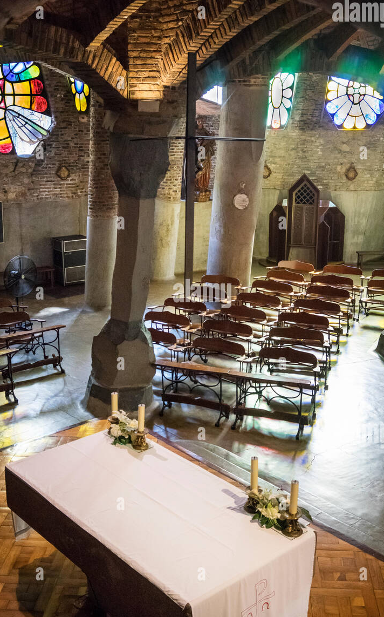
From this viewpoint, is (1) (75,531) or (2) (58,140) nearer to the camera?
(1) (75,531)

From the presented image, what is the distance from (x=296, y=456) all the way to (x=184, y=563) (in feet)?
14.4

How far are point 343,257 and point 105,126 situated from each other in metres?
13.1

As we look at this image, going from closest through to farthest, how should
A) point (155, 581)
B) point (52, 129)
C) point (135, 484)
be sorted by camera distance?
point (155, 581), point (135, 484), point (52, 129)

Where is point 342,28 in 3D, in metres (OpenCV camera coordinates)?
(2.91, -5.42, 13.25)

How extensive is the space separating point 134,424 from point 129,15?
17.0 ft

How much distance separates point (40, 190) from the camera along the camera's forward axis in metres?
17.3

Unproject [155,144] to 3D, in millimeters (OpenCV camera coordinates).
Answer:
(-498, -2205, 9255)

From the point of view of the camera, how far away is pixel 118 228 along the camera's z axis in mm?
9660

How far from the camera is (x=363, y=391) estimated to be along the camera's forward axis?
10.9 meters

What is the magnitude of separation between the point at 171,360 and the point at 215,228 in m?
4.34

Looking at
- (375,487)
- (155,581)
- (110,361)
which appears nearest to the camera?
(155,581)

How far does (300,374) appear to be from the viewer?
452 inches

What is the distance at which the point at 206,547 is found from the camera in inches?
184

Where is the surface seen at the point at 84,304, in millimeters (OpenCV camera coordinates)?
(-2480, -98, 15777)

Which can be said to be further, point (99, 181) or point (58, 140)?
point (58, 140)

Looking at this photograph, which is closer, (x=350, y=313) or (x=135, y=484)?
(x=135, y=484)

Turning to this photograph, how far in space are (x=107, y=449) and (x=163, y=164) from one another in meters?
4.66

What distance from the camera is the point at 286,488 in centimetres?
770

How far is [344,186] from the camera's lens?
20851 millimetres

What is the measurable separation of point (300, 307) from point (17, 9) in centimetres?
970

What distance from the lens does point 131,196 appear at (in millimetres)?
9405

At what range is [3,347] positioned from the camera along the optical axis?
11.3 m
